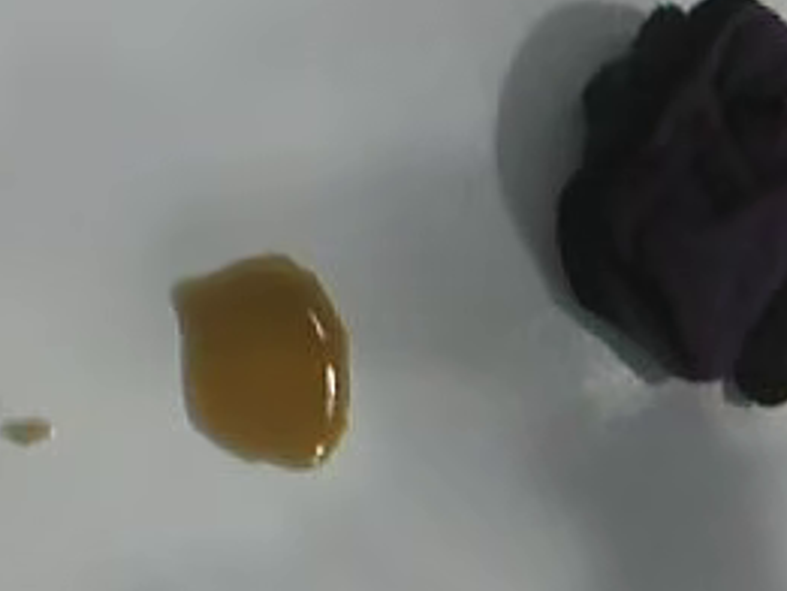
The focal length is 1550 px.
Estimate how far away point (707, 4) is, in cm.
37.0
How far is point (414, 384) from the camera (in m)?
0.382
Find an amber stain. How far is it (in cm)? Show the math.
Position in the image: (266, 345)
Opposite edges: (252, 260), (278, 463)
Size in pixels = √((278 − 252)² + (463 − 260)²) = 205 px
Physical size ≈ 4.8 cm
Depth = focal length × physical size ÷ size in pixels = 1550 × 4.8 ÷ 205 = 36.3 cm
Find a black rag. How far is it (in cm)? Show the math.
Position in the image: (734, 167)
Opposite edges: (663, 364), (779, 15)
Size in pixels = √((779 − 663)² + (364 − 15)²) = 368 px
Physical size ≈ 8.9 cm
Depth = focal length × physical size ÷ size in pixels = 1550 × 8.9 ÷ 368 = 37.5 cm
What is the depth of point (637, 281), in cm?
38.2
